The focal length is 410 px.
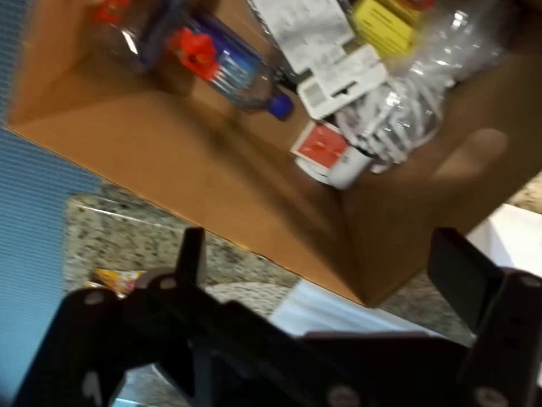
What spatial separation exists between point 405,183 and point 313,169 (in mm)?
154

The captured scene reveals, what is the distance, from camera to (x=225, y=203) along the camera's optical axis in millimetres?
431

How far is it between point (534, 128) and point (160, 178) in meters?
0.343

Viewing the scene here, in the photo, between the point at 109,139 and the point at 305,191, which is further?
the point at 305,191

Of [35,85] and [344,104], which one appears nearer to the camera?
[35,85]

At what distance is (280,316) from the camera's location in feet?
2.378

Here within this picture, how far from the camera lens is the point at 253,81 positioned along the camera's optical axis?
50.5cm

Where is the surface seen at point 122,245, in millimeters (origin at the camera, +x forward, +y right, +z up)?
(605, -222, -63)

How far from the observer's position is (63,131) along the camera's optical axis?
357 millimetres

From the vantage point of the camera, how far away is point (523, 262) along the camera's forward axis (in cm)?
62.4

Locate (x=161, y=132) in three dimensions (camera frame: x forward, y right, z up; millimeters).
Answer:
(451, -122, 78)

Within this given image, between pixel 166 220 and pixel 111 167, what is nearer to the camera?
pixel 111 167

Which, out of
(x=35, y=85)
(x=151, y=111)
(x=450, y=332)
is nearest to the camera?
(x=35, y=85)

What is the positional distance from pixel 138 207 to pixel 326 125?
290 millimetres

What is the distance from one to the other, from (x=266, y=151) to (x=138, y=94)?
0.195 m

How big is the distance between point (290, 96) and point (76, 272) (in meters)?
0.428

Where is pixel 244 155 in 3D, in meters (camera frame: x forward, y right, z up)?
(0.538, -0.035, 0.062)

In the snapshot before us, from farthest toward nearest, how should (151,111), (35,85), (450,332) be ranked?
(450,332), (151,111), (35,85)

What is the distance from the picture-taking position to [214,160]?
482 millimetres

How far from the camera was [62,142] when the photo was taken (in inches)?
13.68

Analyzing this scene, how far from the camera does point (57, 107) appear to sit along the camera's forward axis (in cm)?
37.5

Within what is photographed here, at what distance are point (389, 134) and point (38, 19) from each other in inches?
15.22

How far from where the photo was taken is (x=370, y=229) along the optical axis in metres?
0.539
